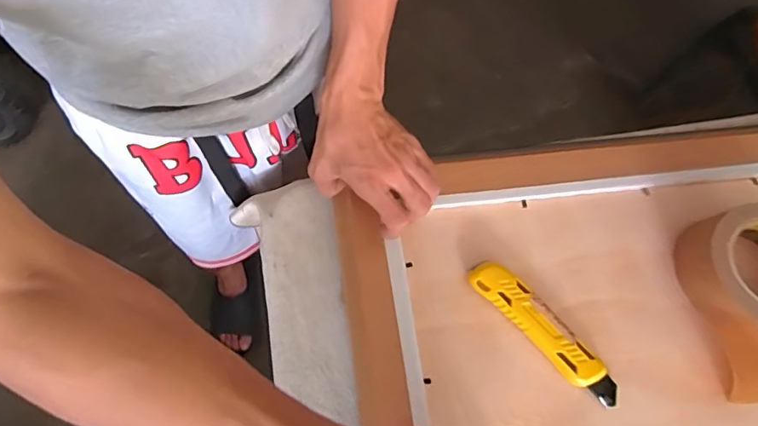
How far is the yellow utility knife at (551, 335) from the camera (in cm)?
42.8
